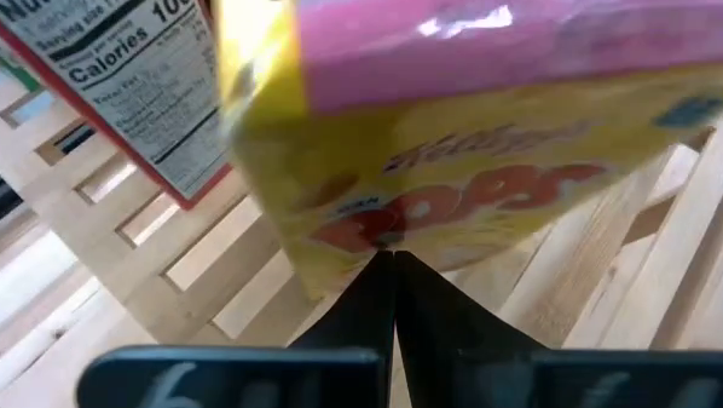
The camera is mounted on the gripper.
Q: what depth is the spot at 73,72 at
Tell me briefly.
A: It's roughly 8.2 centimeters from the lens.
Q: Give me the range from the camera to the spot at 596,156. Tell me briefly.
A: 7.4 centimeters.
Q: camera to the spot at 19,396 distance pls
Tell me briefly.
A: Somewhere near 27.5 centimeters.
Q: depth of the spot at 269,237
Tell me briefly.
A: That's 15.9 centimeters.
Q: Looking at this photo, what's the depth of the spot at 56,374? Tell me briefly.
A: Approximately 28.2 centimeters.
Q: What distance separates the spot at 201,389 from the spot at 56,374? Tell me briefly.
A: approx 33.9 centimeters
